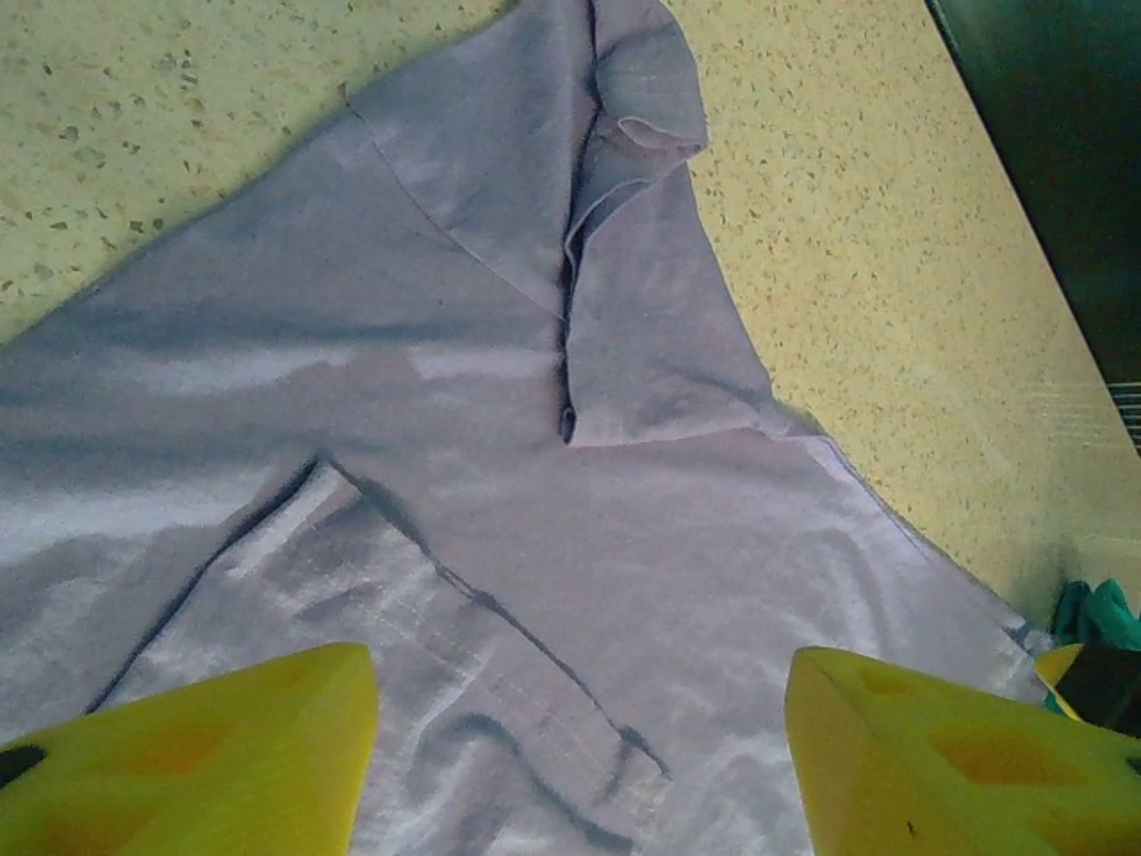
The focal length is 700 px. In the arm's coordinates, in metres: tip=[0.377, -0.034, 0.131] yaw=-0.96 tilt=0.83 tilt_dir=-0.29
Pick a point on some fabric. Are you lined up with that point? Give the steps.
Fabric: pixel (434, 405)
Where the gripper would land if it went straight down: (293, 555)
Gap right in the image ≈ 0.041 m
Gap up in the image ≈ 0.041 m
Image right, in the arm's axes = (cos(yaw), sin(yaw)) = (cos(-0.96), sin(-0.96)) = (0.574, -0.819)
Image up, in the arm's axes = (-sin(yaw), cos(yaw)) = (0.819, 0.574)
Move = gap right × image right + gap up × image up = 0.041 × (0.574, -0.819) + 0.041 × (0.819, 0.574) = (0.057, -0.010) m
Target = tip + move = (0.377, -0.034) + (0.057, -0.010) = (0.434, -0.044) m
Distance to move = √(0.057² + (-0.010)²) = 0.058 m
Lined up (within 0.02 m)? 0.058 ≥ 0.02, so no
